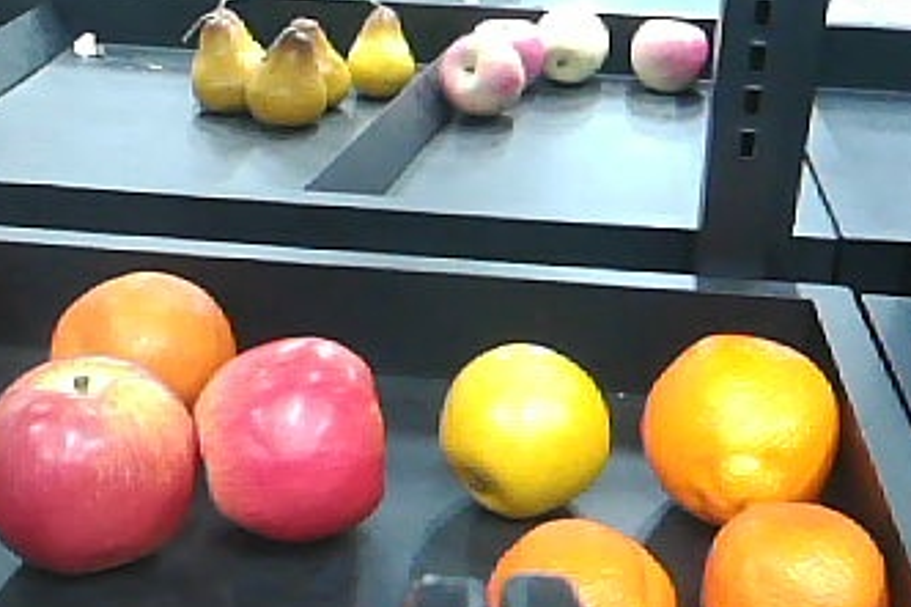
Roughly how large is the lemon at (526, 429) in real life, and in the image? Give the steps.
Real size ≈ 8.2 cm
Opposite edges: (475, 357), (574, 496)
Size in pixels = √((574 - 475)² + (496 - 357)²) = 171 px
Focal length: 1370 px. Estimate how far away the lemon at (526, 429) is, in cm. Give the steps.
Depth = focal length × real size / size in pixels = 1370 × 8.2 / 171 = 65.7 cm
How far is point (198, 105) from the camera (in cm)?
134.7
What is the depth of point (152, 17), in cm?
155.4
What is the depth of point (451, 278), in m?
0.791
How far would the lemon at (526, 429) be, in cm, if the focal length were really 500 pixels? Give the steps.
Depth = focal length × real size / size in pixels = 500 × 8.2 / 171 = 24.0 cm
